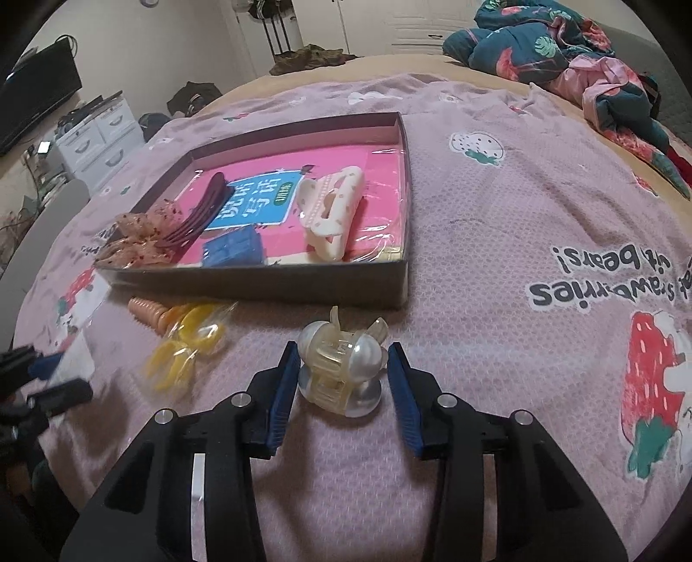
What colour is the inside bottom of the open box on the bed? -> The inside bottom of the box is mostly bright pink.
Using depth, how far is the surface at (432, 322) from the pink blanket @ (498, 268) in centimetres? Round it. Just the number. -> 6
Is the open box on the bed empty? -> No, it has items in it.
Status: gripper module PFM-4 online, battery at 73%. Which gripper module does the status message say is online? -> PFM-4
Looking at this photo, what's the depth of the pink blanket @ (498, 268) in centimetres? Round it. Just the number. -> 14
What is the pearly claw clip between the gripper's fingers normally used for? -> Holding hair in place.
